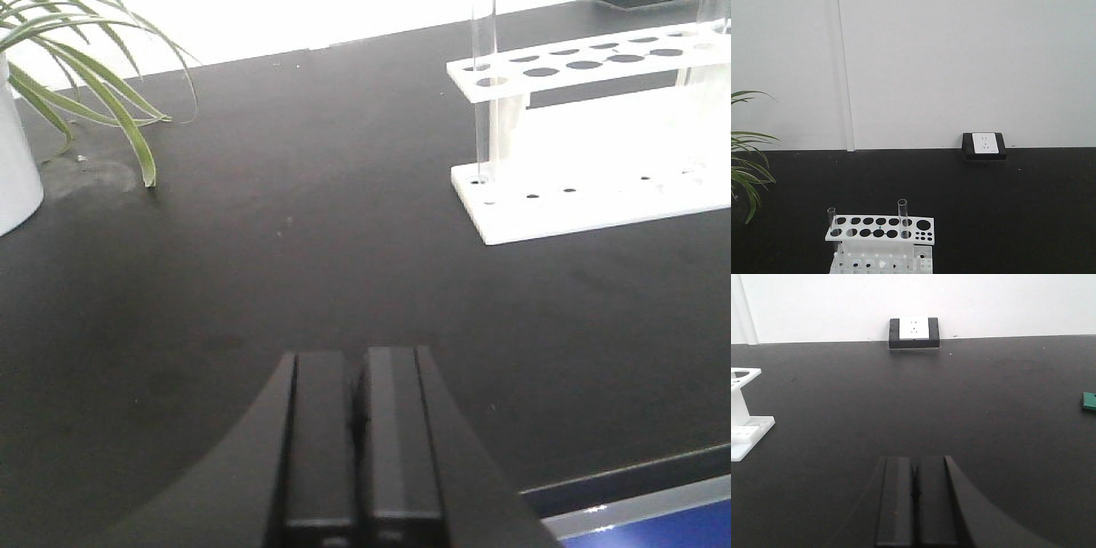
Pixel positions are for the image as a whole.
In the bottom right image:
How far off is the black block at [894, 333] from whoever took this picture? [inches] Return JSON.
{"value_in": 32.6}

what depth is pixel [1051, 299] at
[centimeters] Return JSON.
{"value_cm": 84.3}

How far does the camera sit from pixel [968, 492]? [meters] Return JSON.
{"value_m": 0.088}

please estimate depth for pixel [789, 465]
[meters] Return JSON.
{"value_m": 0.360}

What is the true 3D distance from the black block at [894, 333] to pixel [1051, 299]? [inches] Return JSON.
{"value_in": 18.8}

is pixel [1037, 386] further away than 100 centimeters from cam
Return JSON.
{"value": false}

